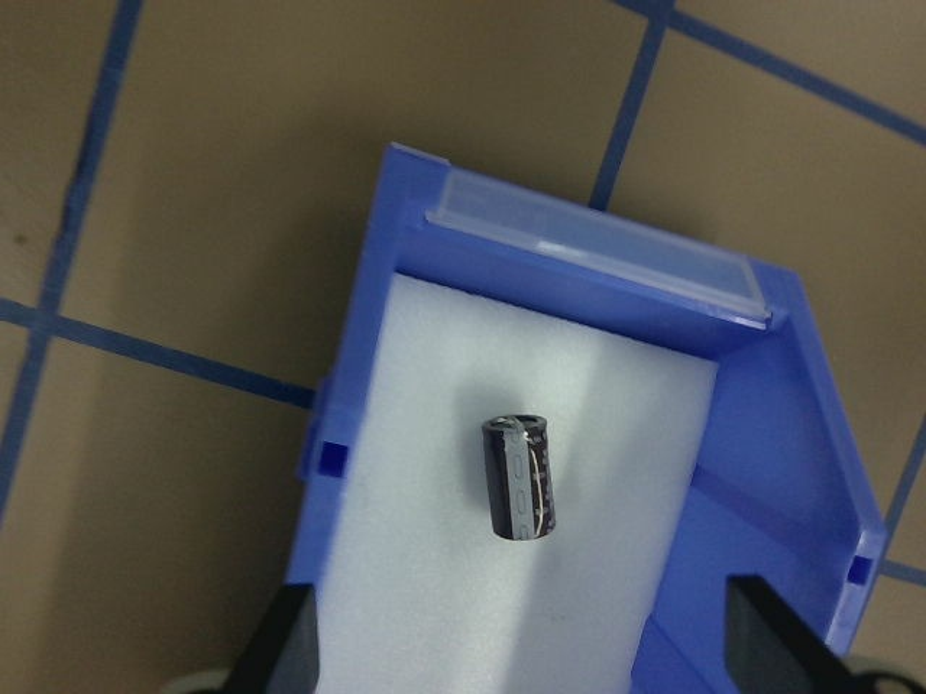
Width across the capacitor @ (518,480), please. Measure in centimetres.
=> The capacitor @ (518,480): about 2.8 cm.
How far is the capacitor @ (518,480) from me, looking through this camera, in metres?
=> Around 0.300 m.
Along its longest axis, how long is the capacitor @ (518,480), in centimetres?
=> around 5.6 cm
